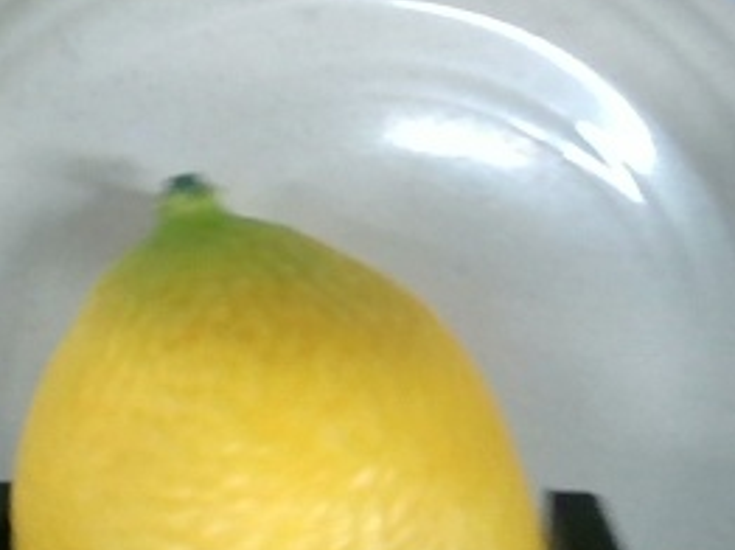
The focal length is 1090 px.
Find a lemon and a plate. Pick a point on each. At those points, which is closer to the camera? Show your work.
Lemon: at (281, 542), depth ~ 10.5 cm
Plate: at (475, 26), depth ~ 16.0 cm
Depths: 10.5 < 16.0
Closer: lemon
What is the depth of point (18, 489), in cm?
12.0
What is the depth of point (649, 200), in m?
0.168
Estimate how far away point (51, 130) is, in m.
0.149
